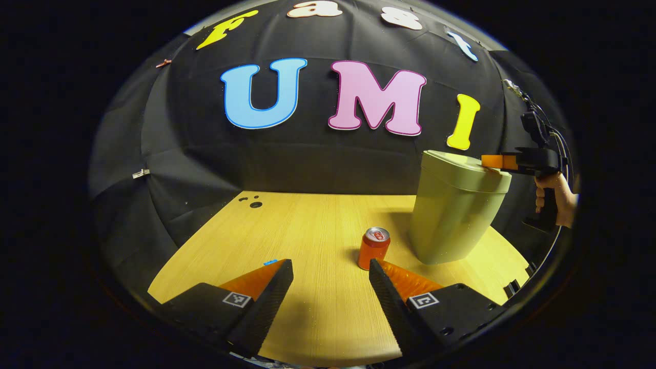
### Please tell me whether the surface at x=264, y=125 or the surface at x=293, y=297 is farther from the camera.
The surface at x=264, y=125.

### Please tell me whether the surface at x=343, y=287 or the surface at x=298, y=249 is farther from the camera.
The surface at x=298, y=249.

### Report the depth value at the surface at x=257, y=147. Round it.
About 59 cm.

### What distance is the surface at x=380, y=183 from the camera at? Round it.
About 67 cm.

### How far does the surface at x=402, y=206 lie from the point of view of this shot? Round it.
About 61 cm.

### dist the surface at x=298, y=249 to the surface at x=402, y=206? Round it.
About 45 cm.

